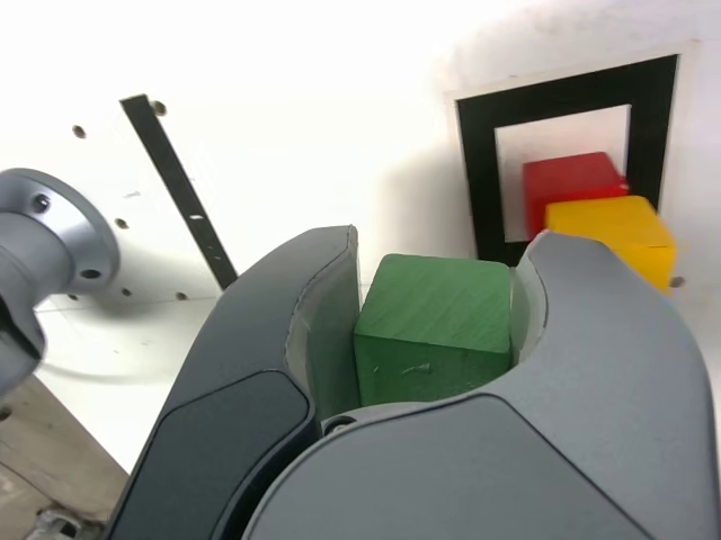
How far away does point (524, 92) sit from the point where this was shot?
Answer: Somewhere near 0.214 m.
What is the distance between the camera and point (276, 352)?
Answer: The camera is 0.078 m from point (276, 352).
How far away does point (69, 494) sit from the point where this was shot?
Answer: About 2.702 m from the camera.
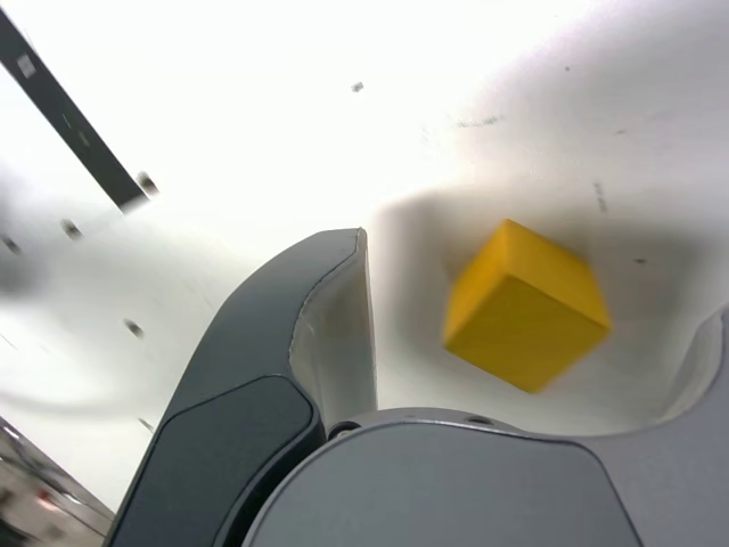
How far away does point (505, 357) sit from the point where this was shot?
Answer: Somewhere near 0.157 m.
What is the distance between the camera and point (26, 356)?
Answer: The camera is 0.317 m from point (26, 356).
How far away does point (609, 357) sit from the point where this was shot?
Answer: About 0.195 m from the camera.
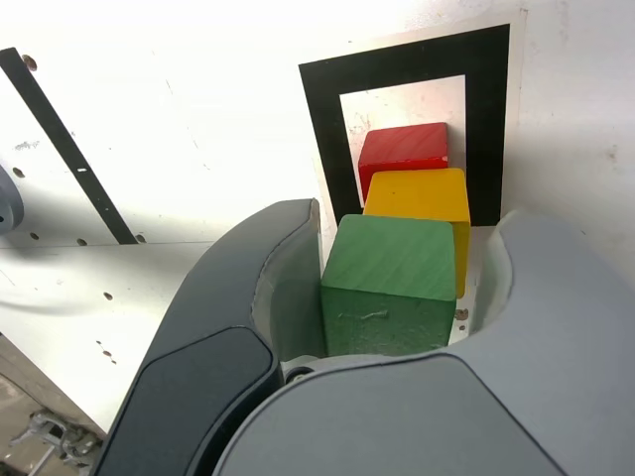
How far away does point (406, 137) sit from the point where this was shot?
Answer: Somewhere near 0.192 m.
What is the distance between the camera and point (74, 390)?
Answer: The camera is 0.548 m from point (74, 390).
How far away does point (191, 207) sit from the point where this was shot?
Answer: About 0.275 m from the camera.
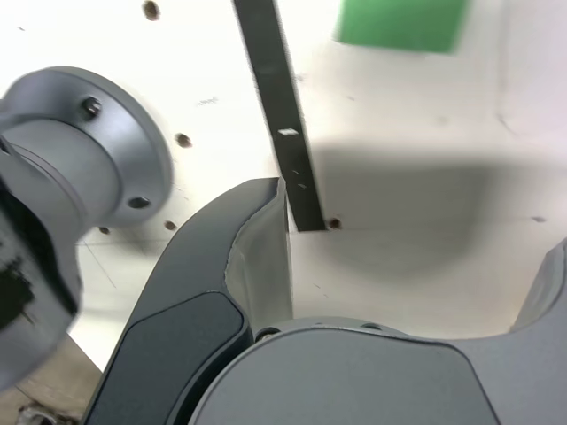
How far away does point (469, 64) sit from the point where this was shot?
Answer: Somewhere near 0.152 m.
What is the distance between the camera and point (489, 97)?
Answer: The camera is 0.158 m from point (489, 97).
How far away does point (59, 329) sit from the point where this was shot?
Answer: About 0.161 m from the camera.
